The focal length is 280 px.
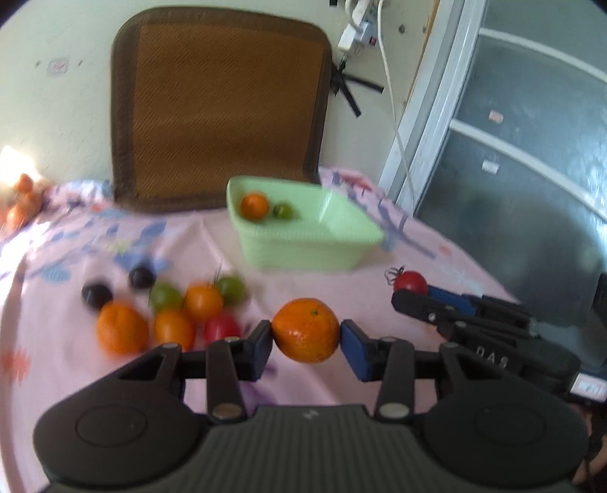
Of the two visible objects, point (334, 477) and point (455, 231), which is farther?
point (455, 231)

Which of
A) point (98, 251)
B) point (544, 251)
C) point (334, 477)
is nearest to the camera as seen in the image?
point (334, 477)

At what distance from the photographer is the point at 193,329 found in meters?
0.180

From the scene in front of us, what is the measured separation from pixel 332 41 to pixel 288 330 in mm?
530

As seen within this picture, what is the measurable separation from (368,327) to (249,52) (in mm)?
428

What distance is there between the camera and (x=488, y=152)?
49.9 cm

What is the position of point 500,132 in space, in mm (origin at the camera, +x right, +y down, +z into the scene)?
(412, -278, 461)

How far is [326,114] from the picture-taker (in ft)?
1.635

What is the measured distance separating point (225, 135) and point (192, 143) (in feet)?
0.182

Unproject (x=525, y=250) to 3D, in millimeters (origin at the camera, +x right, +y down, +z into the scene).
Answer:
(464, -23, 479)

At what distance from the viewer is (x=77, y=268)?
207 millimetres

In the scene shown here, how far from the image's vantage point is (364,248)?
30.2 centimetres

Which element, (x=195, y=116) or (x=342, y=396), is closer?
(x=342, y=396)

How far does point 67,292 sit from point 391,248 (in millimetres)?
417

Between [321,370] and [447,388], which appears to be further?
[321,370]

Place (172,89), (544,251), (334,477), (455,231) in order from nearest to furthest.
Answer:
1. (334,477)
2. (172,89)
3. (544,251)
4. (455,231)

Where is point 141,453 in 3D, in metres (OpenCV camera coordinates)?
(-0.034, 0.039, 0.039)

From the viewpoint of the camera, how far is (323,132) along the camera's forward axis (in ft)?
1.705

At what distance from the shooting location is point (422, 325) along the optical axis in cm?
28.3

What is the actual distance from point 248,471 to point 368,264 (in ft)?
1.087

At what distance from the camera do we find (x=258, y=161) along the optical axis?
0.477 m

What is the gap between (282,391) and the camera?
0.588ft

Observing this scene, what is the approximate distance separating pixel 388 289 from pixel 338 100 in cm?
41.6
